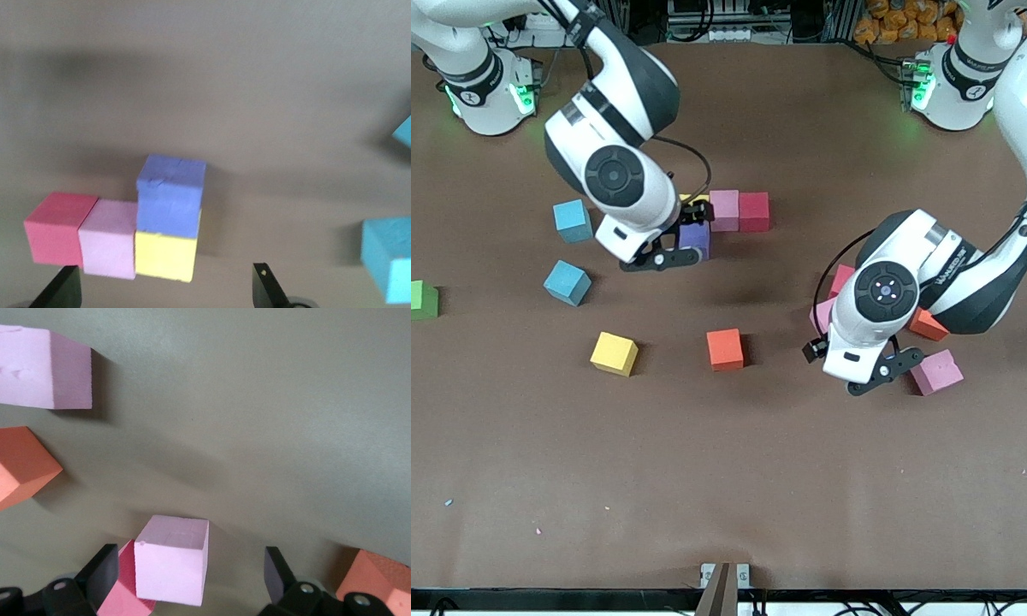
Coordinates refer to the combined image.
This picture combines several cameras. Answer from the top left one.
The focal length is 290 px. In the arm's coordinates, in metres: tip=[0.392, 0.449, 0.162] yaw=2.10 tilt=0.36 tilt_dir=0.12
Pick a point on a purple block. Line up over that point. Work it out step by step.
Purple block: at (170, 195)
Spot straight below the gripper: (197, 151)
Error right in the image ≈ -0.019 m
Error up in the image ≈ -0.021 m
Image right, in the arm's axes = (cos(yaw), sin(yaw)) = (cos(2.10), sin(2.10)) = (-0.505, 0.863)
Image up, in the arm's axes = (-sin(yaw), cos(yaw)) = (-0.863, -0.505)
Move = error right × image right + error up × image up = -0.019 × (-0.505, 0.863) + (-0.021) × (-0.863, -0.505) = (0.028, -0.006) m
Target = tip + move = (0.392, 0.449) + (0.028, -0.006) = (0.420, 0.443) m
Distance to move = √(0.028² + (-0.006)²) = 0.029 m
Lined up already (within 0.02 m)? 0.029 ≥ 0.02, so no
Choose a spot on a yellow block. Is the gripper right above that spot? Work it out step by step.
Yellow block: at (167, 256)
Spot straight below the gripper: (197, 151)
Error right in the image ≈ -0.025 m
Error up in the image ≈ -0.094 m
Image right, in the arm's axes = (cos(yaw), sin(yaw)) = (cos(2.10), sin(2.10)) = (-0.505, 0.863)
Image up, in the arm's axes = (-sin(yaw), cos(yaw)) = (-0.863, -0.505)
Move = error right × image right + error up × image up = -0.025 × (-0.505, 0.863) + (-0.094) × (-0.863, -0.505) = (0.094, 0.026) m
Target = tip + move = (0.392, 0.449) + (0.094, 0.026) = (0.486, 0.475) m
Distance to move = √(0.094² + 0.026²) = 0.098 m
Lined up (within 0.02 m)? 0.098 ≥ 0.02, so no
